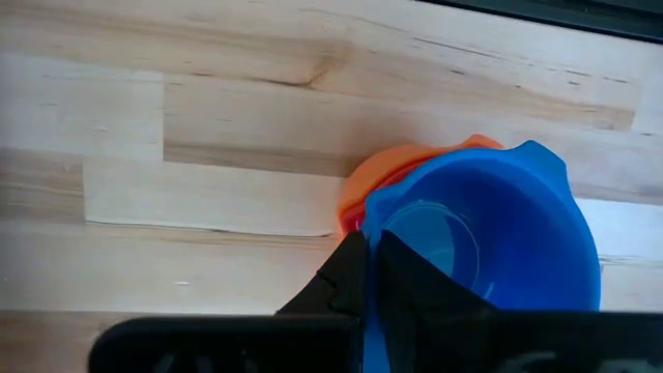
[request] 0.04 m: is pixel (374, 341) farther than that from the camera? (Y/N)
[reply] Y
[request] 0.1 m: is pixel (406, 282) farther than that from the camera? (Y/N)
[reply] N
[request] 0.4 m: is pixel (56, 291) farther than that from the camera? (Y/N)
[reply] N
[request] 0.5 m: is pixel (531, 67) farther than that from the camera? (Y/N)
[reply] N
